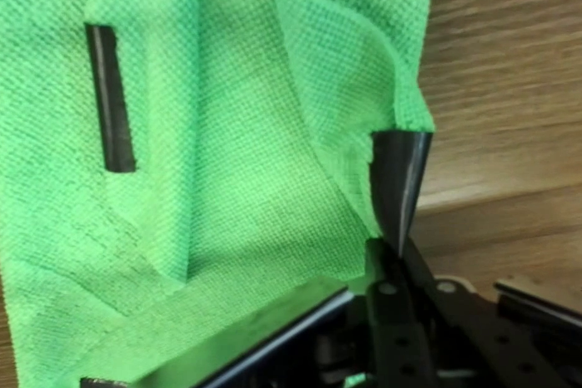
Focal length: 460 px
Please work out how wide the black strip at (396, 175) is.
1.4 cm
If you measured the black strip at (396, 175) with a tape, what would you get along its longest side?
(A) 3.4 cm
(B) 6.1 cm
A
